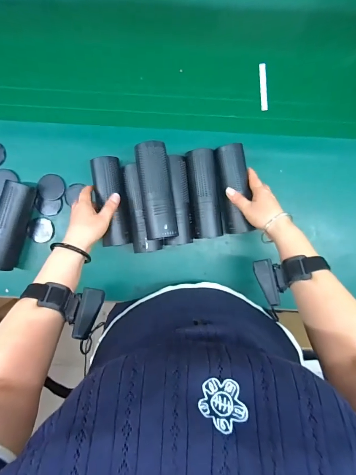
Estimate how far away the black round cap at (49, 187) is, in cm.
57.6
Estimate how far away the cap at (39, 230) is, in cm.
57.8
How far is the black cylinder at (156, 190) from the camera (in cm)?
51.5
